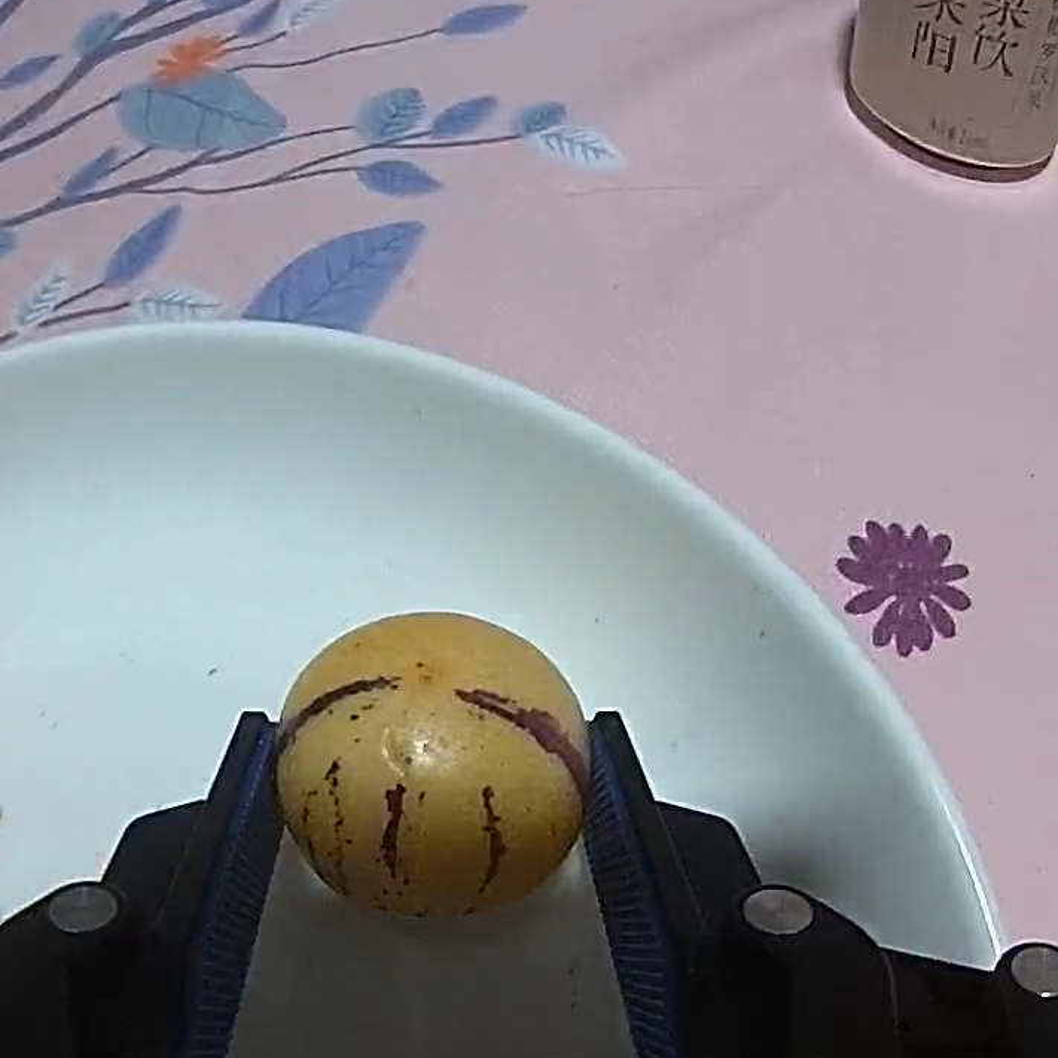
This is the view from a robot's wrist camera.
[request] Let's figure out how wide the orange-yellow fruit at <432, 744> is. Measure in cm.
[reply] Probably around 3.7 cm.
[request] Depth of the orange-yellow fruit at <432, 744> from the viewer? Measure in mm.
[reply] Around 103 mm.
